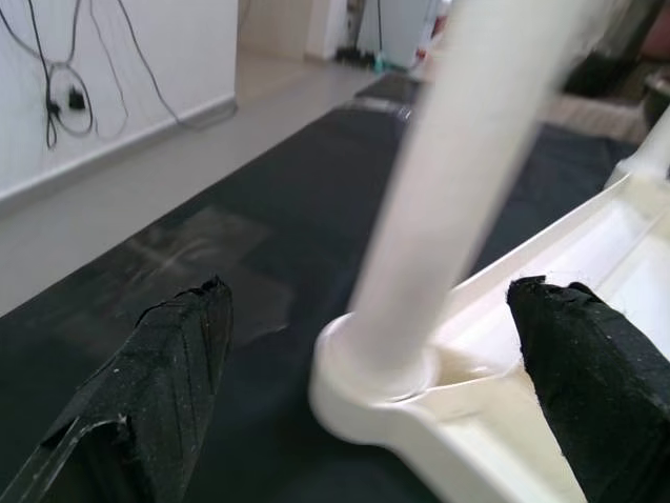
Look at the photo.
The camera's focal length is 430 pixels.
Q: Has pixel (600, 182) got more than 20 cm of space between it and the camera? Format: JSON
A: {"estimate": true}
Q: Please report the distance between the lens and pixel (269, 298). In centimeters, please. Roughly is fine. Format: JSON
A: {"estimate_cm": 25}
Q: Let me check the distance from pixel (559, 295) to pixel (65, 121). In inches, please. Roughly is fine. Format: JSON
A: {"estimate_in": 63}
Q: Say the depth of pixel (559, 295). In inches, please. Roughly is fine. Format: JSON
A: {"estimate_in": 4}
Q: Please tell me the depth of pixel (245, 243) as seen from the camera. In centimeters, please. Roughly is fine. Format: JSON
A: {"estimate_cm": 28}
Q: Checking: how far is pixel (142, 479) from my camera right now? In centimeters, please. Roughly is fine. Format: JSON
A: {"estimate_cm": 6}
